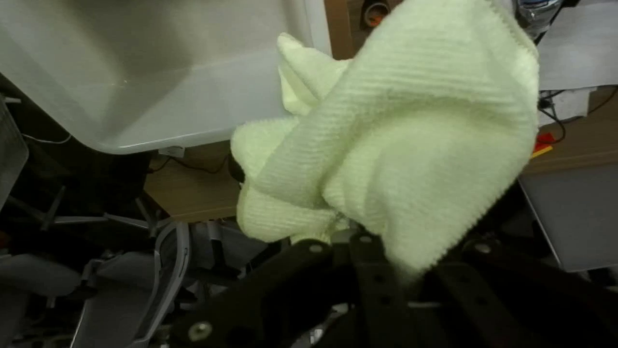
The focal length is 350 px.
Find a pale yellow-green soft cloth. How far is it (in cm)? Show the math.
Pixel: (398, 151)
Edge pixels: (384, 21), (384, 243)
Apparent size = 243 - 21 = 222 px
Actual size ≈ 7.1 cm
Depth = focal length × actual size / apparent size = 350 × 7.1 / 222 = 11.2 cm
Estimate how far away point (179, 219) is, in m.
1.215
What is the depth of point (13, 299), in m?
2.193
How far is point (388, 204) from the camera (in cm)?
11.6
